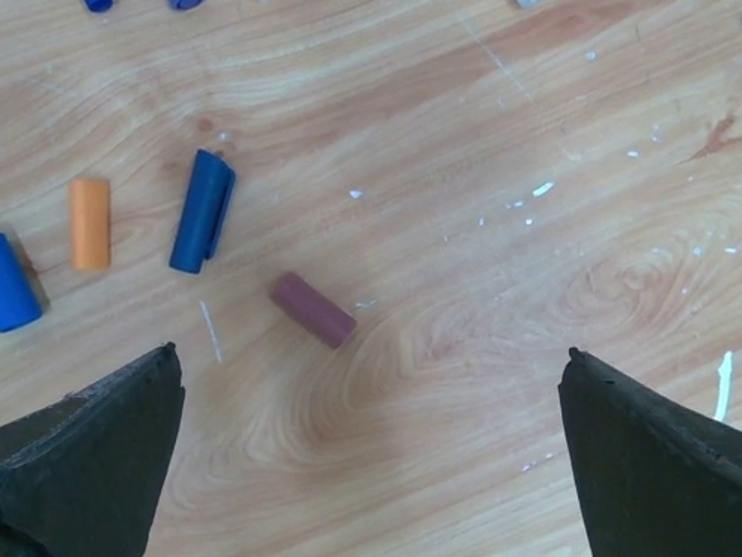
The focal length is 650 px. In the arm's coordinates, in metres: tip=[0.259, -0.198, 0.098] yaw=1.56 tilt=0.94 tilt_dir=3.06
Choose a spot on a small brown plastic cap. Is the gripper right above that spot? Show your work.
Small brown plastic cap: pixel (315, 307)
Spot straight below the gripper: (351, 348)
Error right in the picture ≈ -0.013 m
Error up in the picture ≈ 0.015 m
Picture right, in the arm's axes = (cos(yaw), sin(yaw)) = (cos(1.56), sin(1.56)) = (0.011, 1.000)
Picture up, in the arm's axes = (-sin(yaw), cos(yaw)) = (-1.000, 0.011)
Move = error right × picture right + error up × picture up = -0.013 × (0.011, 1.000) + 0.015 × (-1.000, 0.011) = (-0.015, -0.013) m
Target = tip + move = (0.259, -0.198) + (-0.015, -0.013) = (0.244, -0.211) m
Length of the move = √((-0.015)² + (-0.013)²) = 0.01985 m
Lined up (within 0.02 m)? 0.01985 < 0.02, so yes
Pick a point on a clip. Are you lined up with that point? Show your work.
Clip: pixel (200, 213)
Spot straight below the gripper: (351, 348)
Error right in the picture ≈ -0.052 m
Error up in the picture ≈ 0.046 m
Picture right, in the arm's axes = (cos(yaw), sin(yaw)) = (cos(1.56), sin(1.56)) = (0.011, 1.000)
Picture up, in the arm's axes = (-sin(yaw), cos(yaw)) = (-1.000, 0.011)
Move = error right × picture right + error up × picture up = -0.052 × (0.011, 1.000) + 0.046 × (-1.000, 0.011) = (-0.047, -0.051) m
Target = tip + move = (0.259, -0.198) + (-0.047, -0.051) = (0.212, -0.249) m
Length of the move = √((-0.047)² + (-0.051)²) = 0.069 m
Lined up (within 0.02 m)? 0.069 ≥ 0.02, so no
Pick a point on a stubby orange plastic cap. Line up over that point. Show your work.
Stubby orange plastic cap: pixel (88, 223)
Spot straight below the gripper: (351, 348)
Error right in the picture ≈ -0.089 m
Error up in the picture ≈ 0.042 m
Picture right, in the arm's axes = (cos(yaw), sin(yaw)) = (cos(1.56), sin(1.56)) = (0.011, 1.000)
Picture up, in the arm's axes = (-sin(yaw), cos(yaw)) = (-1.000, 0.011)
Move = error right × picture right + error up × picture up = -0.089 × (0.011, 1.000) + 0.042 × (-1.000, 0.011) = (-0.043, -0.089) m
Target = tip + move = (0.259, -0.198) + (-0.043, -0.089) = (0.216, -0.287) m
Length of the move = √((-0.043)² + (-0.089)²) = 0.099 m
Lined up already (within 0.02 m)? 0.099 ≥ 0.02, so no
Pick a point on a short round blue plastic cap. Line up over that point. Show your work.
Short round blue plastic cap: pixel (0, 279)
Spot straight below the gripper: (351, 348)
Error right in the picture ≈ -0.116 m
Error up in the picture ≈ 0.023 m
Picture right, in the arm's axes = (cos(yaw), sin(yaw)) = (cos(1.56), sin(1.56)) = (0.011, 1.000)
Picture up, in the arm's axes = (-sin(yaw), cos(yaw)) = (-1.000, 0.011)
Move = error right × picture right + error up × picture up = -0.116 × (0.011, 1.000) + 0.023 × (-1.000, 0.011) = (-0.024, -0.116) m
Target = tip + move = (0.259, -0.198) + (-0.024, -0.116) = (0.235, -0.314) m
Length of the move = √((-0.024)² + (-0.116)²) = 0.118 m
Lined up already (within 0.02 m)? 0.118 ≥ 0.02, so no
